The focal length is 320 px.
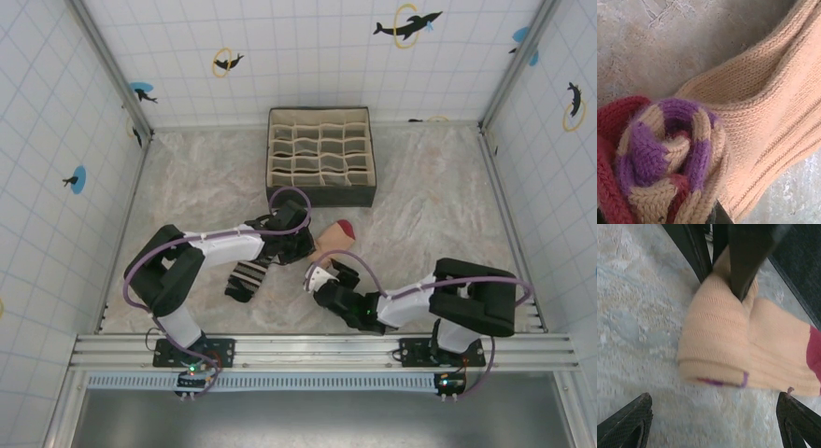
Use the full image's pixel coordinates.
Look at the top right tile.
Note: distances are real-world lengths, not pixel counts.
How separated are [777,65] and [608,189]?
7.5 centimetres

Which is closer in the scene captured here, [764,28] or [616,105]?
[616,105]

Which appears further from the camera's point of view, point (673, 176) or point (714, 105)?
point (714, 105)

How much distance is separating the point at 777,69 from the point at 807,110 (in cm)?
3.7

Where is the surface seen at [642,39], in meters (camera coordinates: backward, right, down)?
(-0.101, -0.021, -0.023)

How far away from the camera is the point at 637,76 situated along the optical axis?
0.341 feet

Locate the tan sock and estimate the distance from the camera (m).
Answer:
[803, 70], 0.130 m

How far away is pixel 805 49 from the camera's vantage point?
0.124 meters

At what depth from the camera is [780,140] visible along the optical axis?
0.142 meters

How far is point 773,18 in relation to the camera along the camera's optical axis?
136mm

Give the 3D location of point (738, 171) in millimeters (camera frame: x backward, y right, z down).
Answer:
(-124, 10, 22)

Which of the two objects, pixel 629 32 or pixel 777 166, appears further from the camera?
pixel 777 166

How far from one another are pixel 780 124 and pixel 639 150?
0.075 meters

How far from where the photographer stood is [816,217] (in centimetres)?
21.2

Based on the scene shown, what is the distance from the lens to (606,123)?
0.302 feet

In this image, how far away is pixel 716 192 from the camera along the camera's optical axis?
81 millimetres

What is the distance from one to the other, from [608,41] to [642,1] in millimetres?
17

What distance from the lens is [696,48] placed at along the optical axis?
11.6 centimetres
